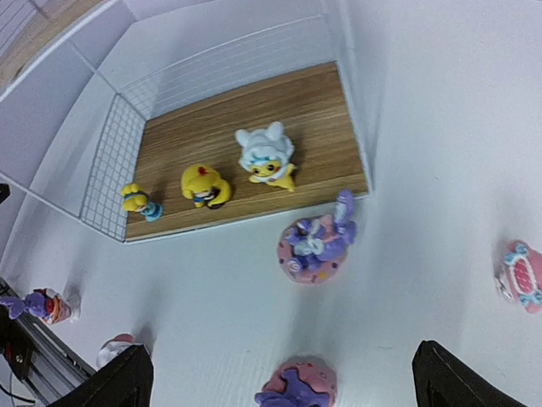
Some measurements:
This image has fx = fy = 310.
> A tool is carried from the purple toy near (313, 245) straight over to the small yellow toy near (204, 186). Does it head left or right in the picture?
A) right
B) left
B
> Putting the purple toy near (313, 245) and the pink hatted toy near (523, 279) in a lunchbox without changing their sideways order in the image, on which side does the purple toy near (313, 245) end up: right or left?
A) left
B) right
A
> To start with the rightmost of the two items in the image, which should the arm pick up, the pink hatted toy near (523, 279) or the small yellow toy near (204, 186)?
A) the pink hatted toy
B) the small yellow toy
A
